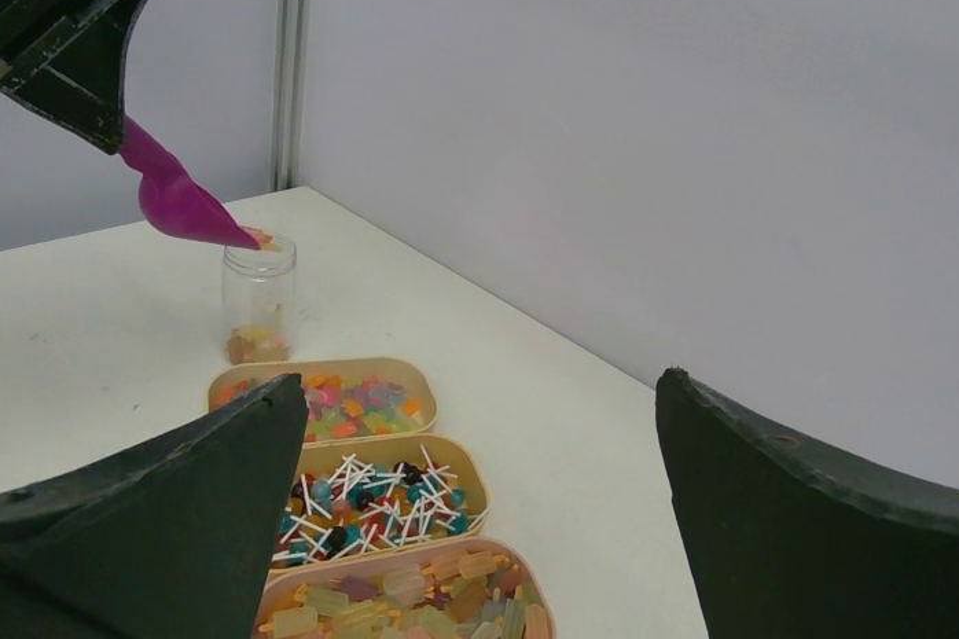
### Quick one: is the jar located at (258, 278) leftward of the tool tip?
yes

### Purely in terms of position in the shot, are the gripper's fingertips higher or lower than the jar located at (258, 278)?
lower

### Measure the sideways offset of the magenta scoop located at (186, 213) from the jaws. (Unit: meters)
0.211 meters to the left

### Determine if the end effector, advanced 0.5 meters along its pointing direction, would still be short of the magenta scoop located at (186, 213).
no

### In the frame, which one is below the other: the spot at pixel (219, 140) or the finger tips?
the finger tips

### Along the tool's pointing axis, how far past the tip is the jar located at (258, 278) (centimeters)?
around 27.2 centimeters

